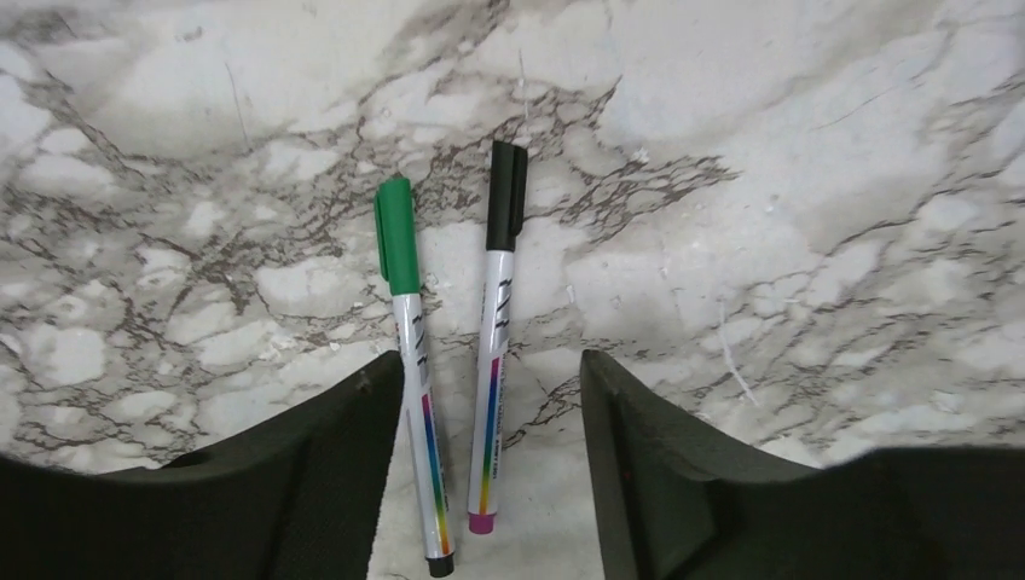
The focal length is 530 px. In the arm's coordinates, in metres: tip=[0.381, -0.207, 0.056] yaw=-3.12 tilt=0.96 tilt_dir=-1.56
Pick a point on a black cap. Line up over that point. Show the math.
Black cap: pixel (507, 193)
Spot straight below the gripper: (494, 356)
Gap right in the image ≈ 0.004 m
Gap up in the image ≈ 0.059 m
Image right, in the arm's axes = (cos(yaw), sin(yaw)) = (cos(-3.12), sin(-3.12)) = (-1.000, -0.022)
Image up, in the arm's axes = (-sin(yaw), cos(yaw)) = (0.022, -1.000)
Move = gap right · image right + gap up · image up = 0.004 · (-1.000, -0.022) + 0.059 · (0.022, -1.000) = (-0.003, -0.059) m
New position = tip + move = (0.381, -0.207) + (-0.003, -0.059) = (0.378, -0.266) m
Distance to move = √((-0.003)² + (-0.059)²) = 0.059 m
Already lined up (within 0.02 m)? 0.059 ≥ 0.02, so no
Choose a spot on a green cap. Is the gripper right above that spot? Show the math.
Green cap: pixel (397, 233)
Spot straight below the gripper: (494, 356)
Gap right in the image ≈ -0.035 m
Gap up in the image ≈ 0.045 m
Image right, in the arm's axes = (cos(yaw), sin(yaw)) = (cos(-3.12), sin(-3.12)) = (-1.000, -0.022)
Image up, in the arm's axes = (-sin(yaw), cos(yaw)) = (0.022, -1.000)
Move = gap right · image right + gap up · image up = -0.035 · (-1.000, -0.022) + 0.045 · (0.022, -1.000) = (0.036, -0.044) m
New position = tip + move = (0.381, -0.207) + (0.036, -0.044) = (0.417, -0.251) m
Distance to move = √(0.036² + (-0.044)²) = 0.057 m
Lined up (within 0.02 m)? 0.057 ≥ 0.02, so no
